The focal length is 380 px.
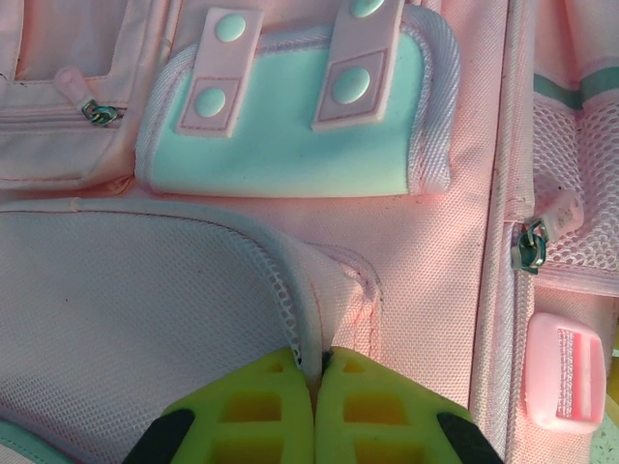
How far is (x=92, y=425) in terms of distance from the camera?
0.100m

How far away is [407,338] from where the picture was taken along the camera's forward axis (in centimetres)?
10.8

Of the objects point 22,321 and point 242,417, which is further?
point 22,321

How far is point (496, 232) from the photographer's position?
11.2 centimetres

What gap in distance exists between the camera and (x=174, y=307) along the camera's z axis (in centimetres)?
9.7

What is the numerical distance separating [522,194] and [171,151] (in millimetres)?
117

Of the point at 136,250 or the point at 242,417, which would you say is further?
the point at 136,250

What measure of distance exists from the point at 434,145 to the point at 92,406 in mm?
119

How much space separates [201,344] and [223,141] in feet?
0.227

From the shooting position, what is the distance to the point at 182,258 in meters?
0.097

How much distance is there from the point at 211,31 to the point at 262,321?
0.110 m

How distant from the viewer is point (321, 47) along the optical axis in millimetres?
126

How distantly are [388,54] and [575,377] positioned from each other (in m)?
0.114

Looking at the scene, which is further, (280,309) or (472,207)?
(472,207)

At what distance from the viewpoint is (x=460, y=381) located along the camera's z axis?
106mm

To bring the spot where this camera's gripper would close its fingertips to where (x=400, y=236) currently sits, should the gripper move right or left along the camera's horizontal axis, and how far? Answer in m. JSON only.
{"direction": "right", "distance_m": 0.026}

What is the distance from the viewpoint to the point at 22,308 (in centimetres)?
11.3

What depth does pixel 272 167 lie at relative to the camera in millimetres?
122

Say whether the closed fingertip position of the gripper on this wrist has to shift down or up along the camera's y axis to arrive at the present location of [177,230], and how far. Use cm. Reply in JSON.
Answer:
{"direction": "up", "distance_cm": 3.4}

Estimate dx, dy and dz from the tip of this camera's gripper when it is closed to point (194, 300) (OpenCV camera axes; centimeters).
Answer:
(-3.0, -1.7, 0.2)

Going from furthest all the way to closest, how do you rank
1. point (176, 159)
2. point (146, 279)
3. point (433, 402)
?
point (176, 159), point (146, 279), point (433, 402)

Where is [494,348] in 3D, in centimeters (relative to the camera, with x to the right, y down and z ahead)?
(5.4, 3.4, 10.9)

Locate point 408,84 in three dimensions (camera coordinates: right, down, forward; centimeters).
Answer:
(3.0, -4.5, 11.4)

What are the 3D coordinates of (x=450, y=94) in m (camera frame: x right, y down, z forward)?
(0.041, -0.040, 0.110)

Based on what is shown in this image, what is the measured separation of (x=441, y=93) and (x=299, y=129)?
0.044 meters

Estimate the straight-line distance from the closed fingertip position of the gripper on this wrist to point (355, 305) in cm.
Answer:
2.0

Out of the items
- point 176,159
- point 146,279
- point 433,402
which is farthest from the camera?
point 176,159
